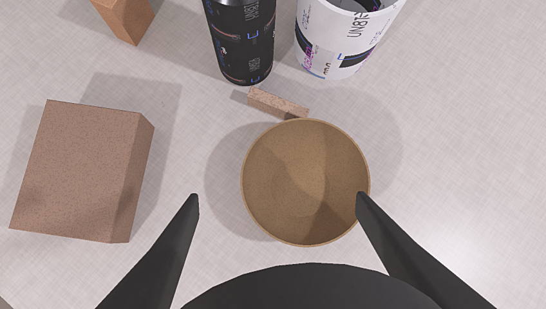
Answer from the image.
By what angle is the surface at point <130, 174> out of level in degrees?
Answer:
90°.
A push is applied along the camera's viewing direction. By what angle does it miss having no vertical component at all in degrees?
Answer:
77°.
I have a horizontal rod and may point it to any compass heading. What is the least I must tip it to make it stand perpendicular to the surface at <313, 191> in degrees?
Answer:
90°.
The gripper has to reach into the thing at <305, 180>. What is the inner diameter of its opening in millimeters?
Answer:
101 millimeters.
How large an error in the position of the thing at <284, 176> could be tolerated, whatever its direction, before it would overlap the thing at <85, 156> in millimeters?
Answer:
91 millimeters.
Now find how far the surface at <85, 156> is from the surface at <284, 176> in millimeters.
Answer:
168 millimeters.
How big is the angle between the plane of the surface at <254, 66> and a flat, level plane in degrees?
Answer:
90°.
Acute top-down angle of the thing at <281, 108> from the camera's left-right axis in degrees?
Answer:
23°.
